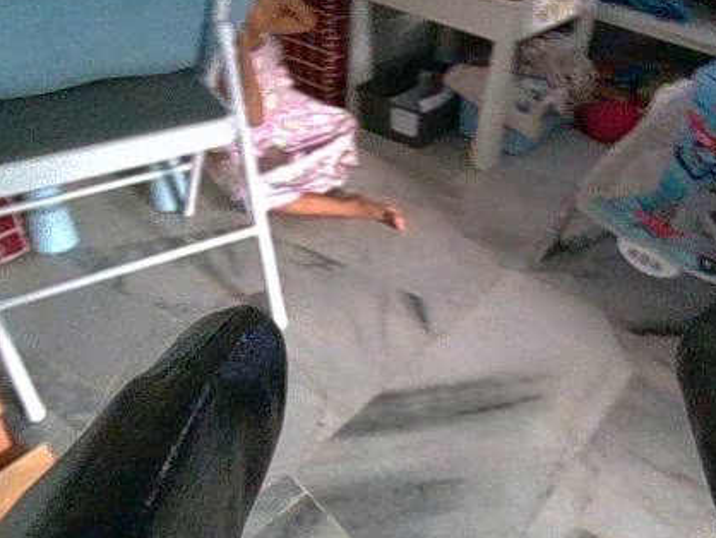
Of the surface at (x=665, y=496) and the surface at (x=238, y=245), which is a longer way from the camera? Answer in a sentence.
Comparing the surface at (x=665, y=496) with the surface at (x=238, y=245), the object at greater depth is the surface at (x=238, y=245).
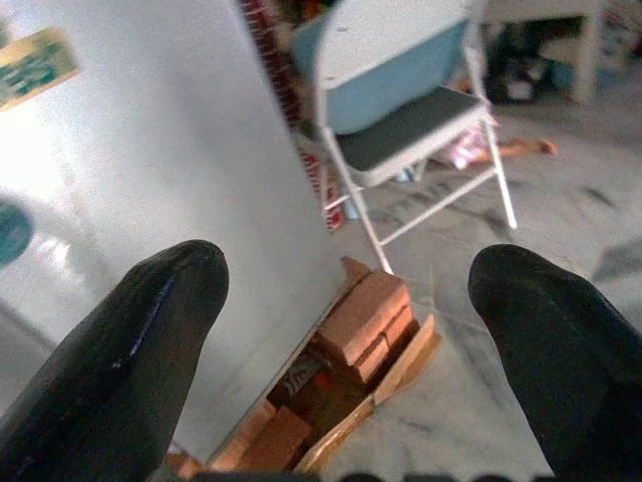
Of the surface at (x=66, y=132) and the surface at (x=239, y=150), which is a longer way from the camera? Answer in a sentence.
Comparing the surface at (x=66, y=132) with the surface at (x=239, y=150), the object at greater depth is the surface at (x=239, y=150).
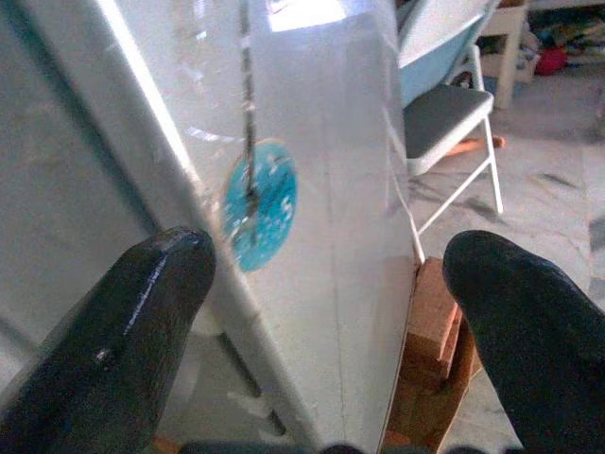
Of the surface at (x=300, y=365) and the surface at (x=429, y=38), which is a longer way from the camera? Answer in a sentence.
Comparing the surface at (x=300, y=365) with the surface at (x=429, y=38), the object at greater depth is the surface at (x=429, y=38).
